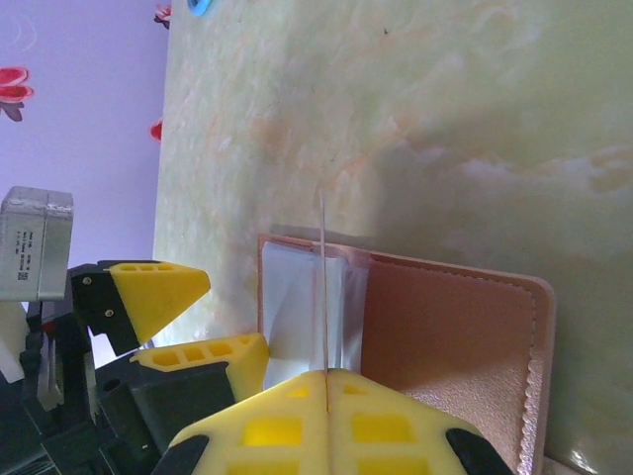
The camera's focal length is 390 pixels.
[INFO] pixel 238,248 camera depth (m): 0.27
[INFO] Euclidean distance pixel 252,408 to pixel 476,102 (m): 0.10
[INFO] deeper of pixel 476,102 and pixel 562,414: pixel 476,102
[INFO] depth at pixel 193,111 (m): 0.39
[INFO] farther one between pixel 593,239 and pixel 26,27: pixel 26,27
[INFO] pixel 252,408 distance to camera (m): 0.07
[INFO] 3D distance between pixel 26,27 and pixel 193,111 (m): 0.33
